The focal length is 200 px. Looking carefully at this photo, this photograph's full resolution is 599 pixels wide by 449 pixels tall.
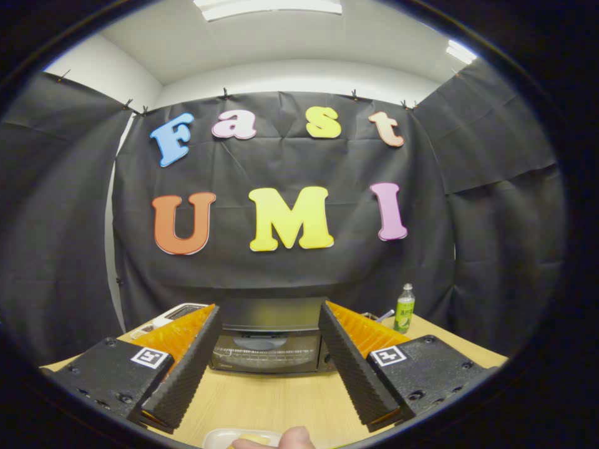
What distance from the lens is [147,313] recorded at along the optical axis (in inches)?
27.04

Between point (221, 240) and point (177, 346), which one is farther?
point (221, 240)

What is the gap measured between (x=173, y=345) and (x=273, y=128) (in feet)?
3.598

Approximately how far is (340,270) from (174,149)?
1069 mm

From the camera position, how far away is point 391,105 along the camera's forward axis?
1069 millimetres

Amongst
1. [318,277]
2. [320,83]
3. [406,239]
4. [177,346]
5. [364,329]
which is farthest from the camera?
[320,83]

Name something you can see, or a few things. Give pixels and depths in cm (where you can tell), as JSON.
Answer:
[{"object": "small green bottle", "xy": [404, 309], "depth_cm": 53.3}, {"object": "toaster oven", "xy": [269, 339], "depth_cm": 35.2}, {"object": "pale plate", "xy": [223, 436]}, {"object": "wooden table", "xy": [272, 399]}]

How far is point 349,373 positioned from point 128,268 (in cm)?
108.1

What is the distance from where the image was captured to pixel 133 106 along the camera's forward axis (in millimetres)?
800

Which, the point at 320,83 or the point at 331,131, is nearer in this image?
the point at 331,131

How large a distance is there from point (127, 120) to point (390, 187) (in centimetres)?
163.7

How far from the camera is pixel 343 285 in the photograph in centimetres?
78.8

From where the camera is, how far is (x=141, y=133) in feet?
2.804

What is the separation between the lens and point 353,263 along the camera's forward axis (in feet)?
2.661

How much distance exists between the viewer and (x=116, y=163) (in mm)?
761

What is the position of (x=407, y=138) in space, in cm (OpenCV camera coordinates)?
(65.7, -58.4, 98.7)

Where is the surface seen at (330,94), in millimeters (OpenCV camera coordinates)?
(237, -963, 1056)

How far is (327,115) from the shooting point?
101.3cm
